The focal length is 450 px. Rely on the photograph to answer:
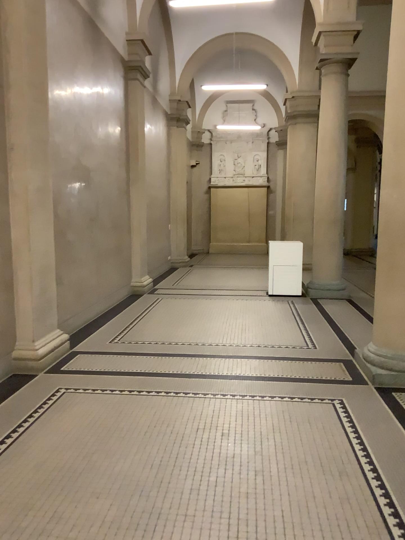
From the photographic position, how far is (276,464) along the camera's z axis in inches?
106

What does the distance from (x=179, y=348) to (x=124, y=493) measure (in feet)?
8.26

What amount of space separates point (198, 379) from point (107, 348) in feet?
4.37

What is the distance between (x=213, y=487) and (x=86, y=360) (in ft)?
8.02

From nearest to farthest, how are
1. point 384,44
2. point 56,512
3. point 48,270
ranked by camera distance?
1. point 56,512
2. point 384,44
3. point 48,270

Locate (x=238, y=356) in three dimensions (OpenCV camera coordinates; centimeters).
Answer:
(37, 92, 466)

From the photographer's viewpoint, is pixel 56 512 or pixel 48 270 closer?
pixel 56 512

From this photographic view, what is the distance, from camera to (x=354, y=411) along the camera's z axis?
3.39 metres

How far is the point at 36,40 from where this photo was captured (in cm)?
427

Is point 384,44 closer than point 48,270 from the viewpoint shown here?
Yes

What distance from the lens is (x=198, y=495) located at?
7.86 feet

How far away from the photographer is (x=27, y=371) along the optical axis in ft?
14.0

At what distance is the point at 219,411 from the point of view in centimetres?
342

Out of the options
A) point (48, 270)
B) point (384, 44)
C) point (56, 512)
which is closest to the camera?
point (56, 512)

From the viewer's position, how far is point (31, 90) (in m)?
4.25

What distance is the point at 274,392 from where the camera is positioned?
3770mm

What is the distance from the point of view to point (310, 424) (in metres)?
3.20

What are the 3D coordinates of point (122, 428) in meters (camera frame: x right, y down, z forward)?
(-0.57, 1.12, 3.14)

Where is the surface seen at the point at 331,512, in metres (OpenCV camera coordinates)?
(0.65, 1.24, 2.27)

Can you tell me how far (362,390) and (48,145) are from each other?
3774 mm

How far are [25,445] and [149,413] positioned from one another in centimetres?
89

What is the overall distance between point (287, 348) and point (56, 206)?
291 cm
